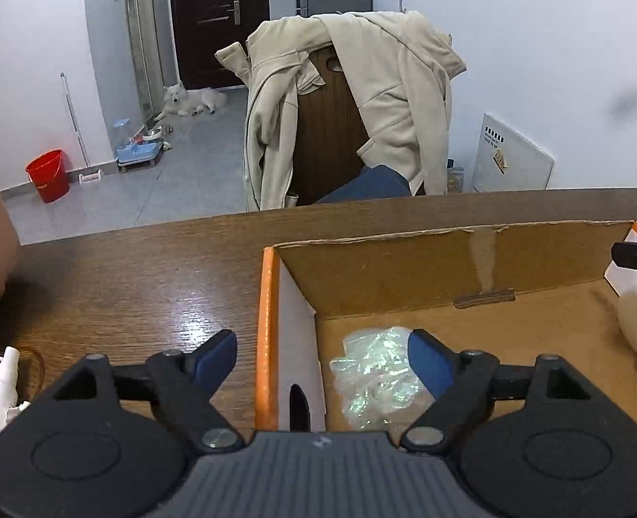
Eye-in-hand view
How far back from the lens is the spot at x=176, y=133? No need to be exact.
108 inches
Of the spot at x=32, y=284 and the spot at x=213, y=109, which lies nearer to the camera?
the spot at x=32, y=284
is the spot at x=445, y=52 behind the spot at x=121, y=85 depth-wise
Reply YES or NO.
NO
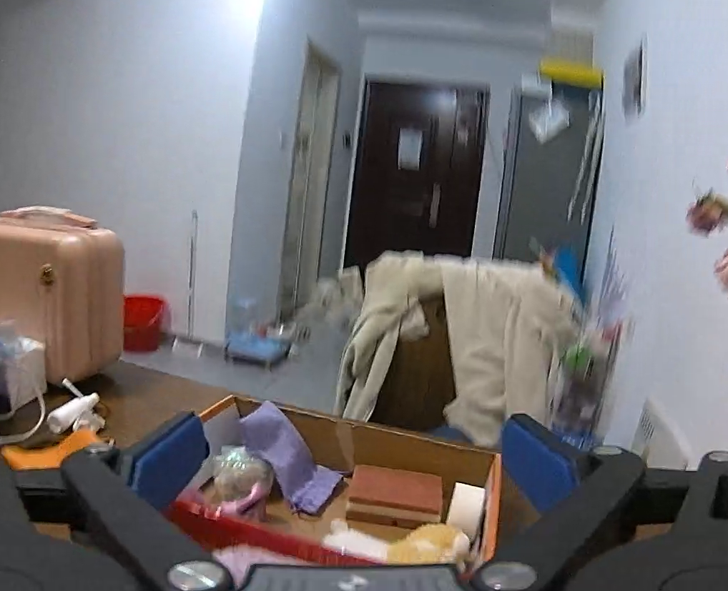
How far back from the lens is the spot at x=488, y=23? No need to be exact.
165 inches
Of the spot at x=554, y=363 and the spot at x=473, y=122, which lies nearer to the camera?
the spot at x=554, y=363
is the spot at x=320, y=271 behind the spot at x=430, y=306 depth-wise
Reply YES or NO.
YES
